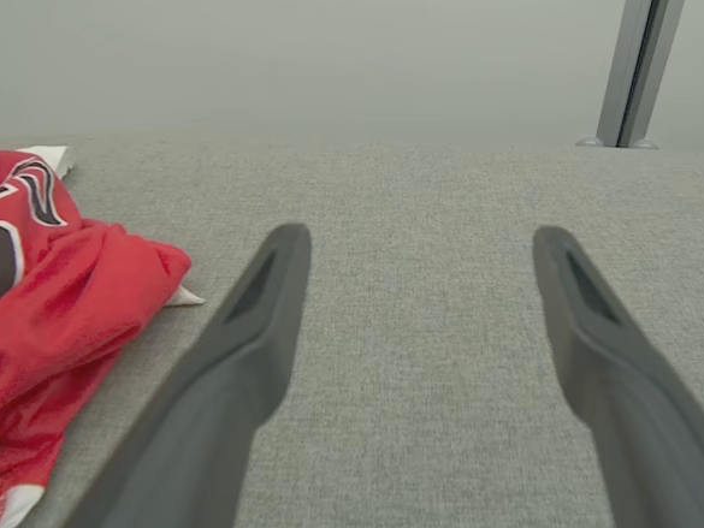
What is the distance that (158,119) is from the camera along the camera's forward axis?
77.0cm

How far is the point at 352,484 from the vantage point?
8.10 inches

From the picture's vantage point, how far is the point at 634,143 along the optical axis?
70.9 centimetres

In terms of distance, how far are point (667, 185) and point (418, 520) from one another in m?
0.280

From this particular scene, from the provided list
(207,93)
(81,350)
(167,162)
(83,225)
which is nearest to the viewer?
(81,350)

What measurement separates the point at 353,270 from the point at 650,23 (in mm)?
561

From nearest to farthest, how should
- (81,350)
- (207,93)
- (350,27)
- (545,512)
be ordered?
1. (545,512)
2. (81,350)
3. (350,27)
4. (207,93)

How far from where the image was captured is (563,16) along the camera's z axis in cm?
62.4

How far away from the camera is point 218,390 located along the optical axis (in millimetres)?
77

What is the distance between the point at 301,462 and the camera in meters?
0.214

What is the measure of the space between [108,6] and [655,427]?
0.775 metres

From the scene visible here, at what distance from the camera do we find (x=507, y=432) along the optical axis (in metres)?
0.215

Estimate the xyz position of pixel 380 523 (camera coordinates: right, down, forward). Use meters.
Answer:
(0.010, 0.082, 0.195)

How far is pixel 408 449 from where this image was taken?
0.700 feet

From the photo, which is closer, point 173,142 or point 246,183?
point 246,183

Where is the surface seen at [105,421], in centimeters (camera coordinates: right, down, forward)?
(-8.8, 5.6, 23.2)

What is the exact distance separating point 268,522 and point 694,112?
2.312ft

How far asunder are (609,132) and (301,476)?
646 mm

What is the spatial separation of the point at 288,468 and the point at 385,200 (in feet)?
0.590

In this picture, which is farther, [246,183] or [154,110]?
[154,110]

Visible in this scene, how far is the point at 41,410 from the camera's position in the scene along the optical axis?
0.216 metres

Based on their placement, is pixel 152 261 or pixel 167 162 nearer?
pixel 152 261

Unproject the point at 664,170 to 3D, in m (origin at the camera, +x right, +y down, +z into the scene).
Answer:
(0.217, -0.064, 0.380)
